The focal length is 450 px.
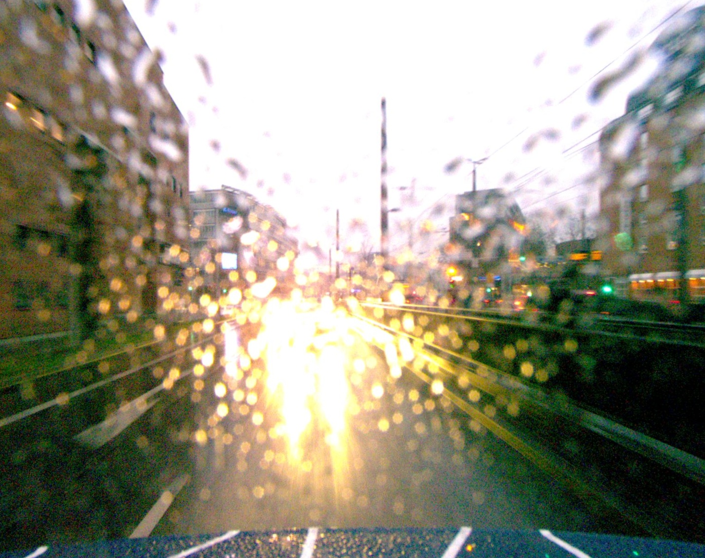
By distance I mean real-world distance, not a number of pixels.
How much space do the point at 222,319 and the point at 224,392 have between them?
1002 inches

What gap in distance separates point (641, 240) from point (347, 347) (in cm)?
4906

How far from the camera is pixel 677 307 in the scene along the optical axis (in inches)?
785

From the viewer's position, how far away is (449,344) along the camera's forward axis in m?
8.55

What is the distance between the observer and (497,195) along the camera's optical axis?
18965mm

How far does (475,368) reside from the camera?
23.6ft

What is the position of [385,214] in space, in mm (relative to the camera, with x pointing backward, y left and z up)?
(-18383, -1209, 2528)

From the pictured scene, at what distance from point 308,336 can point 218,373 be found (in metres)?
5.87

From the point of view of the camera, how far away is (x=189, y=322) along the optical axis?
27782mm

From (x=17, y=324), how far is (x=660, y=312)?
1007 inches

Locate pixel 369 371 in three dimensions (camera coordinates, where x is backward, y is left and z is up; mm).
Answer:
(-9587, -305, -1993)

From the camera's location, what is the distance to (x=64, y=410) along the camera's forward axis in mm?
6852

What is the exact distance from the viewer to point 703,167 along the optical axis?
1737 inches

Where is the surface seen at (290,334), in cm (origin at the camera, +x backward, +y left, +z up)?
(-1587, 227, -200)

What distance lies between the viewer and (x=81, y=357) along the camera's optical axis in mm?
12294

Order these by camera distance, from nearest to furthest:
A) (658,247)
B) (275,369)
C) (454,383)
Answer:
(454,383) < (275,369) < (658,247)

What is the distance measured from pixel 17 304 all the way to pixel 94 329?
607cm

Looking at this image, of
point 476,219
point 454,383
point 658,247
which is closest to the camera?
point 454,383

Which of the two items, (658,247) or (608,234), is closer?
(658,247)

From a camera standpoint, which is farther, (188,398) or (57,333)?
(57,333)

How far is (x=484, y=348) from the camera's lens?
6855mm

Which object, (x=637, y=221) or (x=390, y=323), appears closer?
(x=390, y=323)

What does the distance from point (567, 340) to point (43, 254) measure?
674 inches
